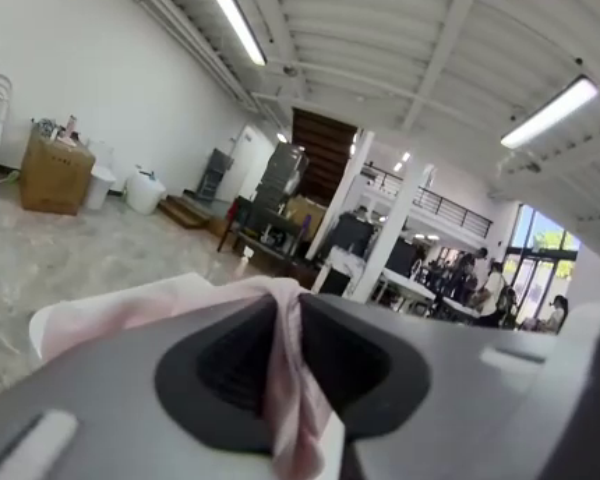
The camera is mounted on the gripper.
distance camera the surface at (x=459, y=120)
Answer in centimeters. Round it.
The camera is 201 centimeters from the surface at (x=459, y=120).
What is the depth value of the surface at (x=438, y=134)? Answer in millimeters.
It's about 2530 millimeters away.
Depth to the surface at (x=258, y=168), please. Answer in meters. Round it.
It's about 5.21 meters away.
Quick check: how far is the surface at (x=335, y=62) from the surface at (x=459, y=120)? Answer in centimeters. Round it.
Somewhere around 174 centimeters.
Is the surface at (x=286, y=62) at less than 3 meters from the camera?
Yes.
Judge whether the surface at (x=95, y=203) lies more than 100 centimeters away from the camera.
Yes.
